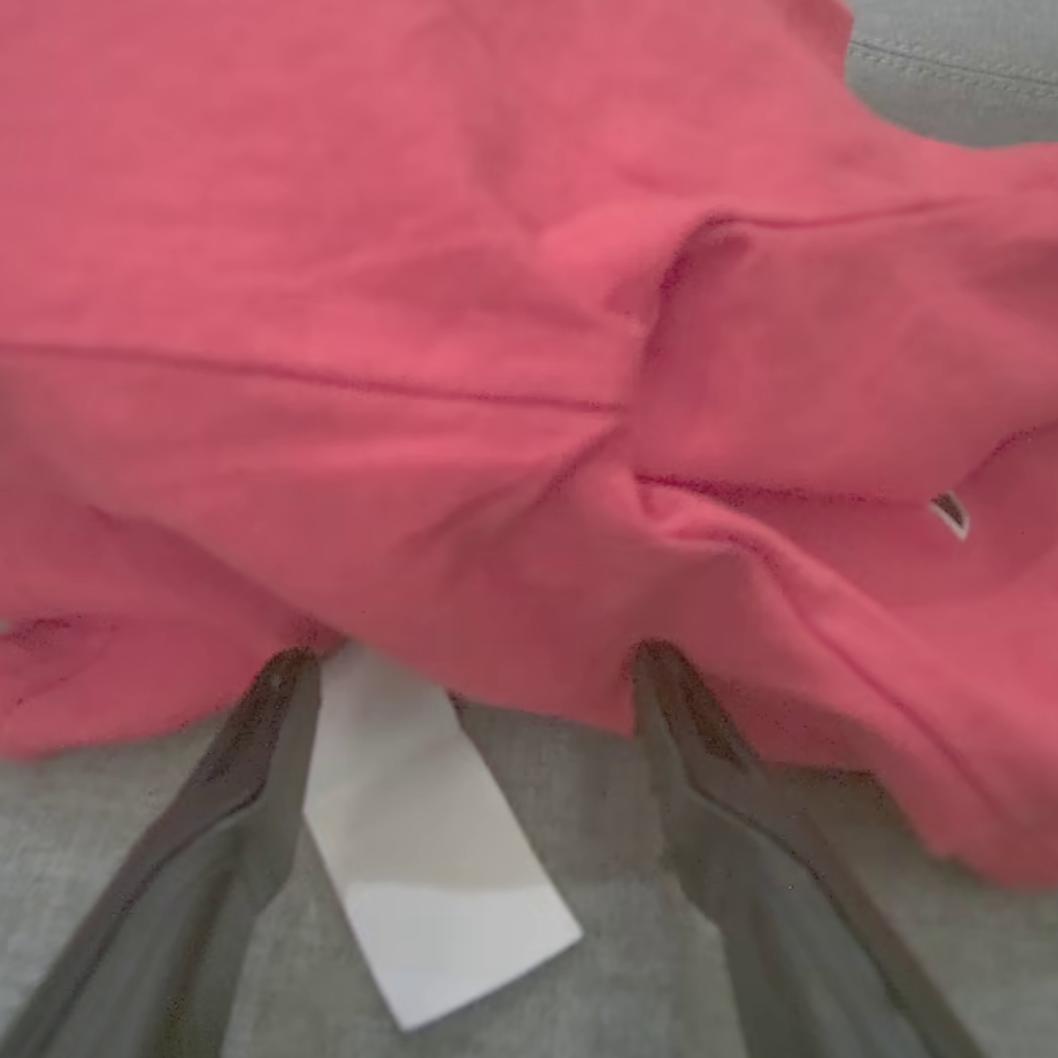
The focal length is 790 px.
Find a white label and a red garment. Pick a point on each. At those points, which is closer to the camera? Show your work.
White label: at (433, 849), depth ≈ 10.6 cm
Red garment: at (441, 342), depth ≈ 7.4 cm
Depths: 7.4 < 10.6
Closer to the camera: red garment
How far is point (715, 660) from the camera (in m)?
0.092
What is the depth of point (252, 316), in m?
0.072
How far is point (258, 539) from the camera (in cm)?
7.9
